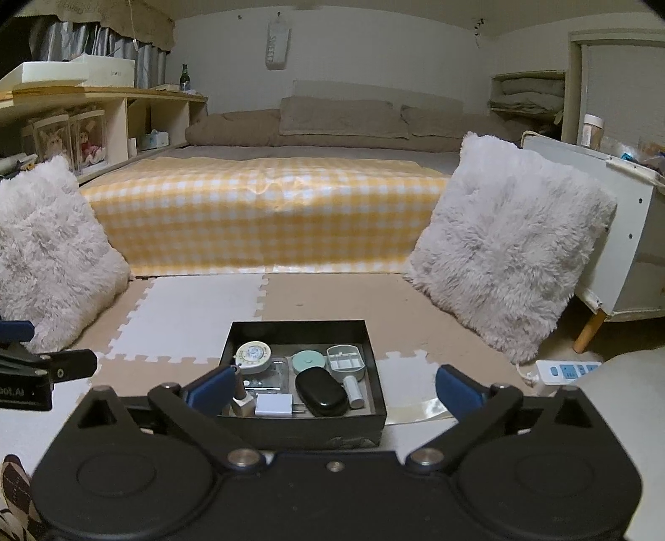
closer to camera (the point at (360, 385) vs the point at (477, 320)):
the point at (360, 385)
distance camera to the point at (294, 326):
46 cm
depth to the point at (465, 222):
54 cm
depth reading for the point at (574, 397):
7 cm
